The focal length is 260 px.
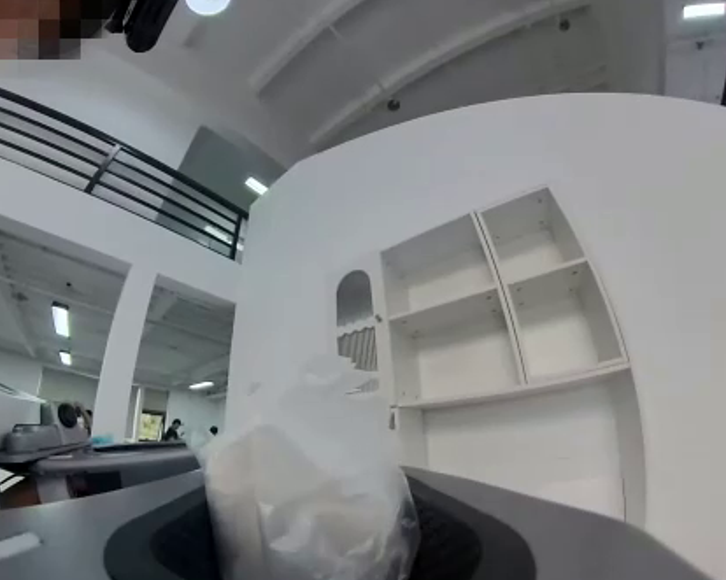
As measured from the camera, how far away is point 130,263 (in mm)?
1588

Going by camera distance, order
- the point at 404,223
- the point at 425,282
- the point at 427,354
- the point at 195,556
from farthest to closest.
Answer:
the point at 404,223 → the point at 425,282 → the point at 427,354 → the point at 195,556

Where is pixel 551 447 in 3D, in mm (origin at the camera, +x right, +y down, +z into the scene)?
(663, 504, 728)

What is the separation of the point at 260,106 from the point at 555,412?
508.4 cm

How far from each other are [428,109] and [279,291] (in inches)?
143.81

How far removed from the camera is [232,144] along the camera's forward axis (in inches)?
127.86

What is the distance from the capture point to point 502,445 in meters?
0.815

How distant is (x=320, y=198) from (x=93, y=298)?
251.6 cm

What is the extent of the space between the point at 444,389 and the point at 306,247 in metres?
1.402

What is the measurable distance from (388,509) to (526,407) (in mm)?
1015

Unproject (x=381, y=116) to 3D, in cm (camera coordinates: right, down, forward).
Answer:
(37.6, -290.1, 414.6)

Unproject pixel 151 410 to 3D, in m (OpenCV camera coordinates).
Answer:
(-5.473, 3.081, 5.095)

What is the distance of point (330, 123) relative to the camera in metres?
4.250

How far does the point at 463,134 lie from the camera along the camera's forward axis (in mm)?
1522

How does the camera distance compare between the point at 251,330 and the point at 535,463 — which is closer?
the point at 535,463

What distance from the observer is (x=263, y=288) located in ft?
6.920

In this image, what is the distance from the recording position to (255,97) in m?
3.733

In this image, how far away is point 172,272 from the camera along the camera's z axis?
73.48 inches

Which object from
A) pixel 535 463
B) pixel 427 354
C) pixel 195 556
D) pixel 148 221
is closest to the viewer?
pixel 195 556

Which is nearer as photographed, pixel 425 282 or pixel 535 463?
pixel 535 463

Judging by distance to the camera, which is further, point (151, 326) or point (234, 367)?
point (151, 326)

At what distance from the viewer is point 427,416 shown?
1.008 meters

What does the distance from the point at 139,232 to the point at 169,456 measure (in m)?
2.430
